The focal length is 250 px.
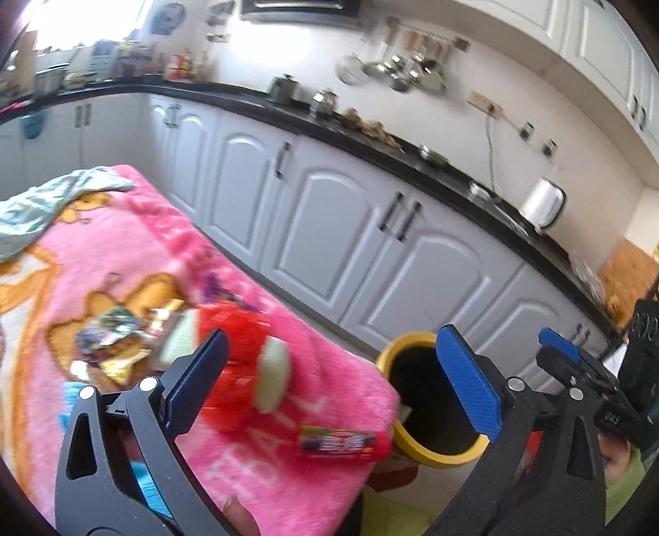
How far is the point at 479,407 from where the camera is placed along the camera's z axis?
2.64 inches

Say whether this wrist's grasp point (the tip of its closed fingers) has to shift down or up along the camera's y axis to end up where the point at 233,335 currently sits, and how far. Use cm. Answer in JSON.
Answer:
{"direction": "down", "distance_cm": 2.1}

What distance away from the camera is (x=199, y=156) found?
970mm

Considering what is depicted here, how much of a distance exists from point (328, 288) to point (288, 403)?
70.4cm

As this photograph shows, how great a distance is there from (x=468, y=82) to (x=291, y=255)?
1.146m

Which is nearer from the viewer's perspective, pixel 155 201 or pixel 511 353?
pixel 155 201

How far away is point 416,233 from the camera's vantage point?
70.4 cm

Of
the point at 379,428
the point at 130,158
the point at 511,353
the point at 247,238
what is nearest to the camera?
the point at 379,428

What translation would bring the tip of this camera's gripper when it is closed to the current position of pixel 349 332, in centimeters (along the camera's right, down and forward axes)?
(7.7, 24.1, 84.0)

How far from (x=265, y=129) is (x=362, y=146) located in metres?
0.367

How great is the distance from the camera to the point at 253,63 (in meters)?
1.226

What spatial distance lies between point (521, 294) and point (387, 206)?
50.3 centimetres

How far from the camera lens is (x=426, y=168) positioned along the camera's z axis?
795 mm

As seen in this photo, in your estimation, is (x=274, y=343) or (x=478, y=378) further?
(x=274, y=343)

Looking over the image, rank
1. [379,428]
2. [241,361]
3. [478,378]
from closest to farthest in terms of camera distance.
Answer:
1. [478,378]
2. [241,361]
3. [379,428]

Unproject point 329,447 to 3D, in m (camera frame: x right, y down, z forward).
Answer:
(0.000, 0.163, 0.181)

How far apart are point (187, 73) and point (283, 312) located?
1.970 meters

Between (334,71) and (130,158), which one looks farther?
(130,158)

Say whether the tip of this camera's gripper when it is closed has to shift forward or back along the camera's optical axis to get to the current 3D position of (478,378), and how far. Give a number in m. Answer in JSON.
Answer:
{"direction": "back", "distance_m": 0.059}

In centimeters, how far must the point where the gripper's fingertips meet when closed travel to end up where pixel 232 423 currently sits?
12.9

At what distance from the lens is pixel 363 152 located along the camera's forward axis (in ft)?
2.187

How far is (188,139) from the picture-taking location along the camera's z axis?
96.7 cm

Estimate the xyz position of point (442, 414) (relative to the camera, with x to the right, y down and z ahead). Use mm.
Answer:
(254, 341, 455)

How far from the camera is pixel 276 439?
0.639ft

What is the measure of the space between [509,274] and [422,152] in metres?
0.627

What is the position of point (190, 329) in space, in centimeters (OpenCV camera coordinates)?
(-14.0, 6.8, 22.2)

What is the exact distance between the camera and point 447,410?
17.67 inches
